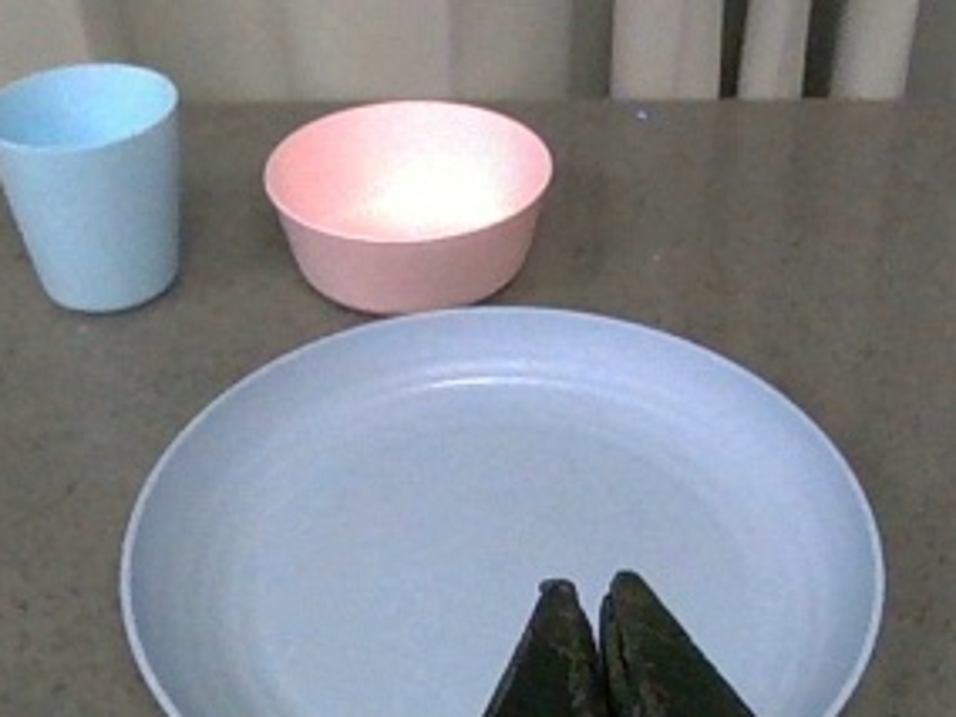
Relative to the plate seen at [351, 530], is the bowl seen at [402, 196] up or down in the image? up
In this image, would the cup be right or left of the plate seen at [351, 530]? left
When the cup is moved to the plate seen at [351, 530], is the motion up or down in the image? down
Is the cup too wide to fit in a gripper that opens to 110mm? no
To get the cup over to the bowl seen at [402, 196], would it have to go right or left in the image? right
